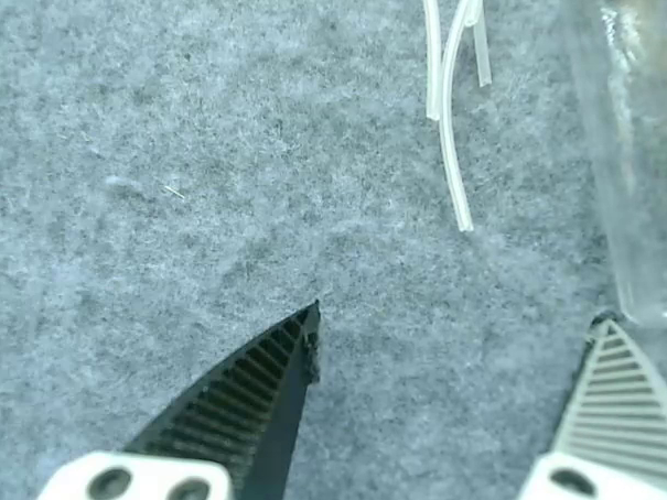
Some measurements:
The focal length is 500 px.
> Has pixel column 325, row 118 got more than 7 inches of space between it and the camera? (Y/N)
N
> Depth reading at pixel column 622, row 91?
5.1 inches
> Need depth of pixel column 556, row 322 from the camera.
5.1 inches
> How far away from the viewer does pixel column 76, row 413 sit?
5.5 inches
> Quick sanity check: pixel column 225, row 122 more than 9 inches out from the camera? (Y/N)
N
